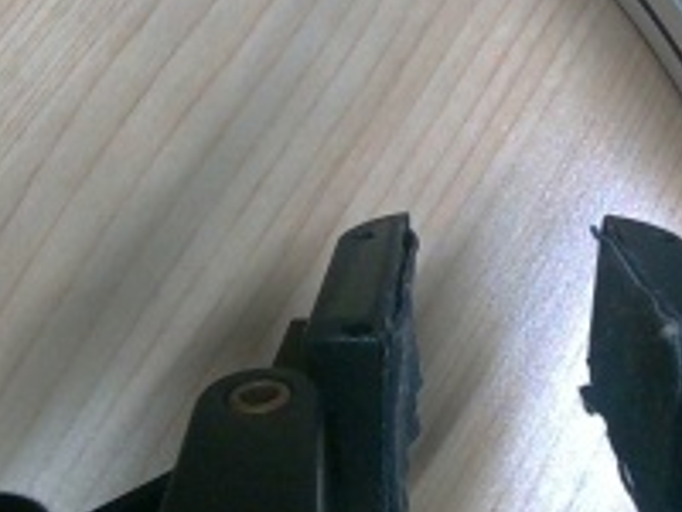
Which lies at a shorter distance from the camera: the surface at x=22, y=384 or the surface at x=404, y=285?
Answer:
It's the surface at x=404, y=285.
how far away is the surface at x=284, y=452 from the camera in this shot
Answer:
Looks like 3 in.
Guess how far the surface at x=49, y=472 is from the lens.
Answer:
Estimated at 6 in.
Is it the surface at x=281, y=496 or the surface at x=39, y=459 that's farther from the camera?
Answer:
The surface at x=39, y=459 is more distant.
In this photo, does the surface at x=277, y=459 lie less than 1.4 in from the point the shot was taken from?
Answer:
no
